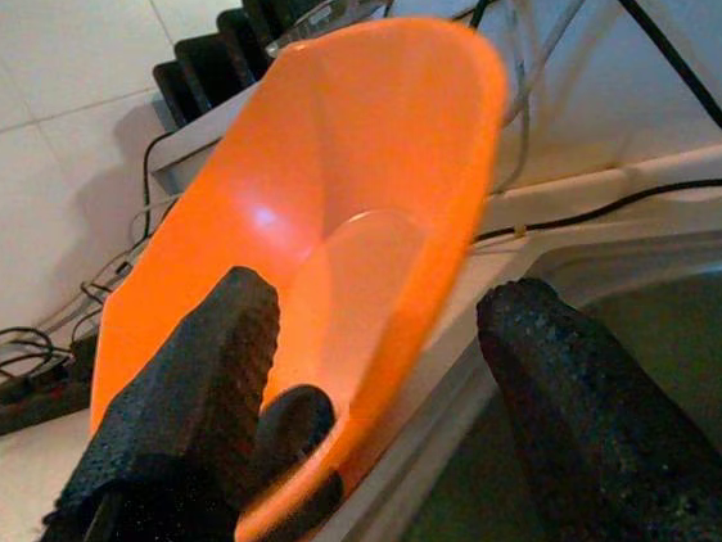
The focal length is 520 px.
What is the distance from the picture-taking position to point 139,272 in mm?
266

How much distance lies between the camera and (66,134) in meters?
0.772

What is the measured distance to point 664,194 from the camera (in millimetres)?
399

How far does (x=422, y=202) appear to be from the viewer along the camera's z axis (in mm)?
210

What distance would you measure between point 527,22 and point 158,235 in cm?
31.4

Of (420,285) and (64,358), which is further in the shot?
(64,358)

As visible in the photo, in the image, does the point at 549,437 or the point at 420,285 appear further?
the point at 420,285

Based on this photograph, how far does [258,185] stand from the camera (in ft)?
0.901

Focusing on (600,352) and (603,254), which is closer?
(600,352)

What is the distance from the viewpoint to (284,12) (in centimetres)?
61.1

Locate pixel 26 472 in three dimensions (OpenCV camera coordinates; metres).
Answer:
(-0.313, 0.188, 0.474)

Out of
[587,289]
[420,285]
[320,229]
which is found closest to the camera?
[420,285]

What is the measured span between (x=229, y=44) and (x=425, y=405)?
0.596m

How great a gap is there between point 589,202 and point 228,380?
0.430 metres

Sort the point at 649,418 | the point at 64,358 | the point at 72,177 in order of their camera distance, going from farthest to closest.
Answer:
the point at 72,177, the point at 64,358, the point at 649,418

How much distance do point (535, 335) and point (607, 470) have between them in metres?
0.023

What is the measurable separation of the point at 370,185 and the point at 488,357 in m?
0.153

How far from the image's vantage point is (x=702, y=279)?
0.324 meters

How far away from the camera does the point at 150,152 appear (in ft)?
2.747

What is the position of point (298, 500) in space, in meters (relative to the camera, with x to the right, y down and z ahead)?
(-0.015, 0.054, 0.121)

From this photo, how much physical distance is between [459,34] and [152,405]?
144mm

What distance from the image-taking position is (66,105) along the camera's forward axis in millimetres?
774

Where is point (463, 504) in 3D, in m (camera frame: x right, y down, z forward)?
(0.052, 0.120, 0.268)
